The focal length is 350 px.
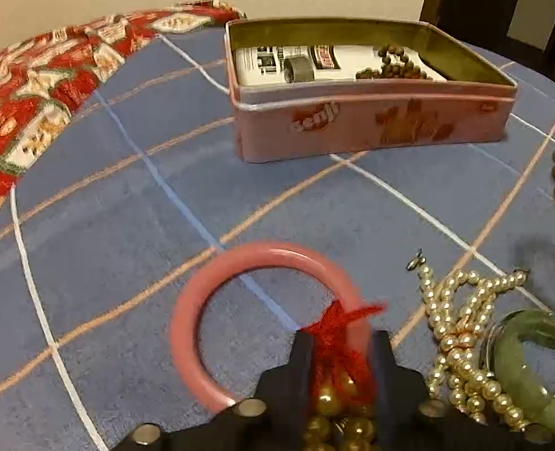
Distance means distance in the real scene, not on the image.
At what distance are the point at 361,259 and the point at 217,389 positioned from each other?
0.279ft

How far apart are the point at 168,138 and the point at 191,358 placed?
0.489ft

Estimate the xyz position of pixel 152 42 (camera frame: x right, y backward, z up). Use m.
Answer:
(-0.144, -0.326, 0.199)

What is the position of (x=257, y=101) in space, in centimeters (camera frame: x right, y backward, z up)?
(-1.2, -17.6, 6.5)

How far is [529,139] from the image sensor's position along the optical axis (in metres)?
0.228

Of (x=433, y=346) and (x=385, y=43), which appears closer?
(x=433, y=346)

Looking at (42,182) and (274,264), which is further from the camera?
(42,182)

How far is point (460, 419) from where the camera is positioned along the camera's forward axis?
0.063 meters

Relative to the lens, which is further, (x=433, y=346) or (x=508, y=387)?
(x=433, y=346)

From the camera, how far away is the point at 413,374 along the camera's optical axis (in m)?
0.084

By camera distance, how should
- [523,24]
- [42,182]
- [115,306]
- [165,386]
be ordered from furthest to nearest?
[523,24] → [42,182] → [115,306] → [165,386]

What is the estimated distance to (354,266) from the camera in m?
0.153

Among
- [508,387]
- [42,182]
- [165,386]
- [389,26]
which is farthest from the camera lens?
[389,26]

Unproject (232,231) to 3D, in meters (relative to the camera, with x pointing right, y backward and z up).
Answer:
(-0.022, -0.169, -0.003)

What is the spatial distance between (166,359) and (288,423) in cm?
7.0

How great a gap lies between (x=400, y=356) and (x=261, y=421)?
75mm

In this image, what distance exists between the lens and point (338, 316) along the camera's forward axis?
0.421 ft

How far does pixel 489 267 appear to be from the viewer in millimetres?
149

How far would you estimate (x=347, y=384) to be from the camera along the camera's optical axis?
9.8 cm

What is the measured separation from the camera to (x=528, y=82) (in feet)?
0.984

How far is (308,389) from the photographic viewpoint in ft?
0.276

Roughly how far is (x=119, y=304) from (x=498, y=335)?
0.526ft

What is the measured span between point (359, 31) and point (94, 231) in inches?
11.15
